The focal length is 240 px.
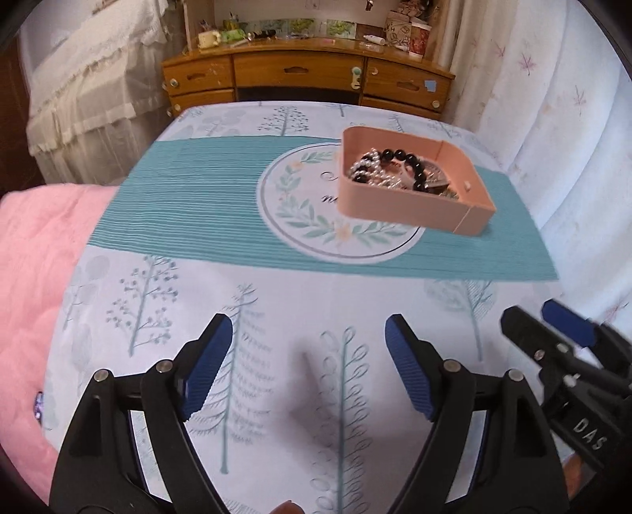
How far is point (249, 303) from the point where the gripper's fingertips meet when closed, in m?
0.083

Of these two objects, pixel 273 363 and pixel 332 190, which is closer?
pixel 273 363

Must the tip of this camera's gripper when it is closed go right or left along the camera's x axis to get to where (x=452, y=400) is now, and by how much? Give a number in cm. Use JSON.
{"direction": "right", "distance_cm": 4.4}

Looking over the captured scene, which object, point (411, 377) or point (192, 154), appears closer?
point (411, 377)

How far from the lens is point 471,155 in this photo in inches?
14.31

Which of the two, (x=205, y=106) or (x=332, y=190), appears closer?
(x=332, y=190)

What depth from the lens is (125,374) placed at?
148 mm

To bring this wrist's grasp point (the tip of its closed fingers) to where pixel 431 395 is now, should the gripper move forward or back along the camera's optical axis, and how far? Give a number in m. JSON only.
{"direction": "back", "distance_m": 0.070}

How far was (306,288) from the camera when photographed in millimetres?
206

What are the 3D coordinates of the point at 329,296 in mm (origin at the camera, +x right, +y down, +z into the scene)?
(16, 40, 203)

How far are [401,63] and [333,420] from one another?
0.977m

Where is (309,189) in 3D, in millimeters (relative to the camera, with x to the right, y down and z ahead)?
(0, -69, 277)

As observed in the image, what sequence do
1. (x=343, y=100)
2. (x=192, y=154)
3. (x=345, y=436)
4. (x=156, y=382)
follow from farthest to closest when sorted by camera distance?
1. (x=343, y=100)
2. (x=192, y=154)
3. (x=345, y=436)
4. (x=156, y=382)

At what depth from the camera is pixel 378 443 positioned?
0.132 m

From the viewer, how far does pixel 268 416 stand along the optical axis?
0.475 feet

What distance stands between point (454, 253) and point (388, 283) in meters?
0.093

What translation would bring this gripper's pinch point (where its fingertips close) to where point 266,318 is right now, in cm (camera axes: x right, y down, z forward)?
(-3.5, 2.2, 5.9)

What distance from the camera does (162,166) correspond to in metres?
0.310

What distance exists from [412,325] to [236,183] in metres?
0.248

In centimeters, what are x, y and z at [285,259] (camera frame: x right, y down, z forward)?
(-2.2, 1.0, 22.2)

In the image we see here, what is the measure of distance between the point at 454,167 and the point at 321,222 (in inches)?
8.67

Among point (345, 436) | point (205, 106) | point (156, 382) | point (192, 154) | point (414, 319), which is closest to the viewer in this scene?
point (156, 382)

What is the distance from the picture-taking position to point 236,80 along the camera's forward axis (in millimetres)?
761

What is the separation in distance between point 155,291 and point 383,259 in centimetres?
22.2

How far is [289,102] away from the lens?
0.432 metres

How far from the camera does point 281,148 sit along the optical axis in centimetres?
32.8

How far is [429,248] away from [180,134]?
43.9 centimetres
